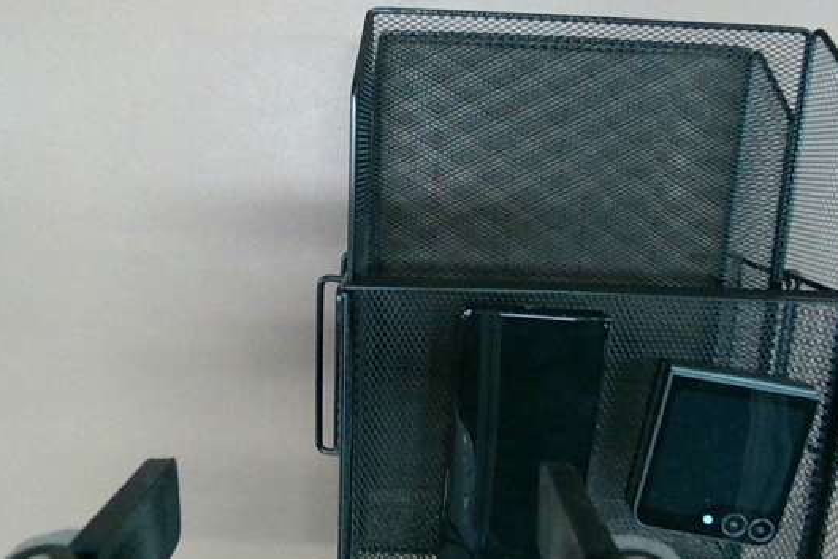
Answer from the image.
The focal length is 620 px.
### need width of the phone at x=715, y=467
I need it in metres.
0.074

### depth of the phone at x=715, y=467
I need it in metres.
0.292

